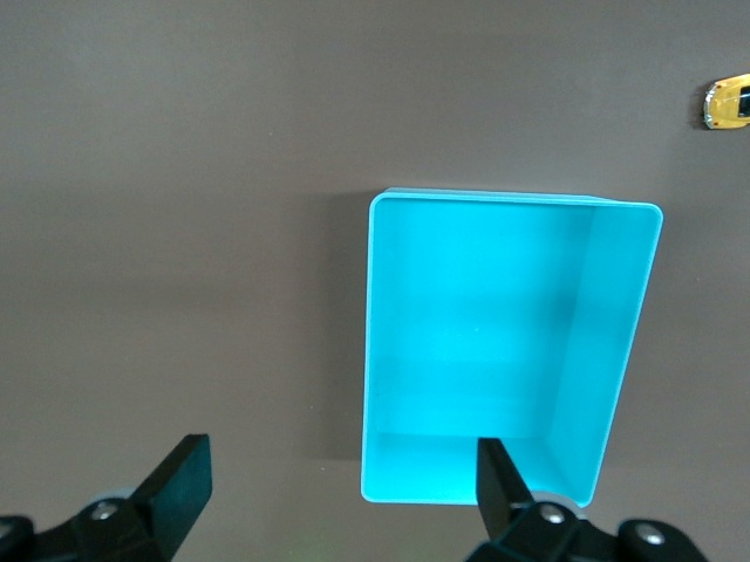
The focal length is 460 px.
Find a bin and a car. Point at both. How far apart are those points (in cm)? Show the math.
Bin: pixel (504, 340), depth: about 51.3 cm
Car: pixel (729, 104), depth: about 41.2 cm
Gap across the image: about 29.0 cm
Depth gap = 51.3 - 41.2 = 10.1 cm
Distance = sqrt(gap across the image^2 + depth gap^2) = sqrt(29.0^2 + 10.1^2) = 30.7 cm
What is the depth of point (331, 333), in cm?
51.2
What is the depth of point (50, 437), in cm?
56.2
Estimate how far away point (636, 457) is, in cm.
56.4
